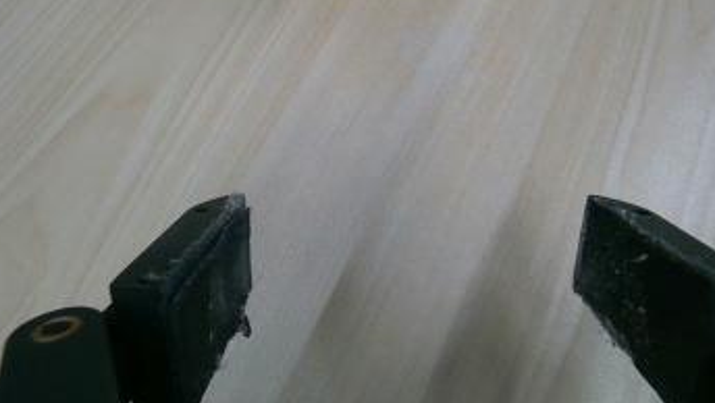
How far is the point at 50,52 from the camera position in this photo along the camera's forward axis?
18.0 cm

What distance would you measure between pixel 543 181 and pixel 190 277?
0.108 meters

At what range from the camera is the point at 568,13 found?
0.157 m

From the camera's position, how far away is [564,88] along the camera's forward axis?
0.147 metres

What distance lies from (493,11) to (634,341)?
0.125m

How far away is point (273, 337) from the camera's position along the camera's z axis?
0.436 ft

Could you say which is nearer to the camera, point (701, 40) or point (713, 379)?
point (713, 379)

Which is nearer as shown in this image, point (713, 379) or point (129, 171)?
point (713, 379)

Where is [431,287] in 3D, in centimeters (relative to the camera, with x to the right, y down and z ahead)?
(2.2, 2.5, 13.2)

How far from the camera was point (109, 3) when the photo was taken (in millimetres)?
185

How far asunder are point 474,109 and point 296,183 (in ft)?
0.211

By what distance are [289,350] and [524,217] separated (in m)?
0.080

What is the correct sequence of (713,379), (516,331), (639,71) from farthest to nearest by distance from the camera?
(639,71), (516,331), (713,379)

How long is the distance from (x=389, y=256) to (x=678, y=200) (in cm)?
8.8

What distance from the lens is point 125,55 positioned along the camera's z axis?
17.5cm

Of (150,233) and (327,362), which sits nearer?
(327,362)

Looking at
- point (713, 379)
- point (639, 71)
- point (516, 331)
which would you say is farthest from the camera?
point (639, 71)

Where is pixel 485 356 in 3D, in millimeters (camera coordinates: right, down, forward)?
(35, 43, 124)

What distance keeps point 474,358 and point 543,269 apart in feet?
0.107

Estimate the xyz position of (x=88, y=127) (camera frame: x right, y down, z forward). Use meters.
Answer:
(-0.097, -0.027, 0.166)

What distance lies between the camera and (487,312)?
0.418 ft

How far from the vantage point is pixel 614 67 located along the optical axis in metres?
0.147

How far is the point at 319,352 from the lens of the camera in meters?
0.130
